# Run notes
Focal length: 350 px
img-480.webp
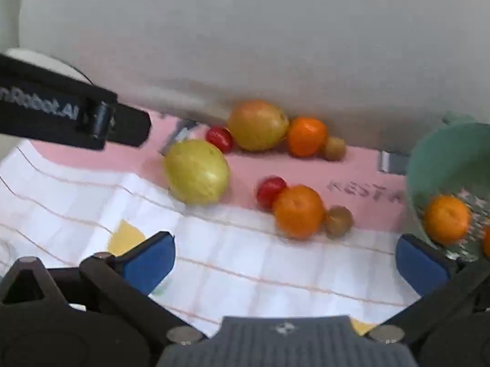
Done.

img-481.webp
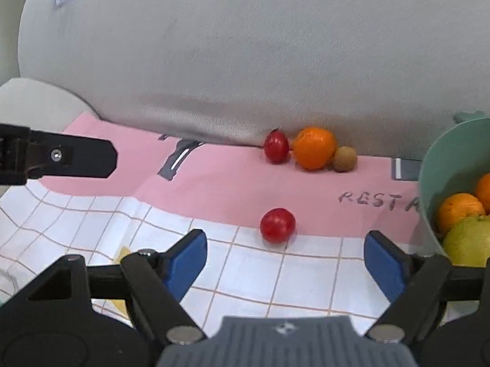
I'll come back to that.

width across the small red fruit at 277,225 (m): 0.031
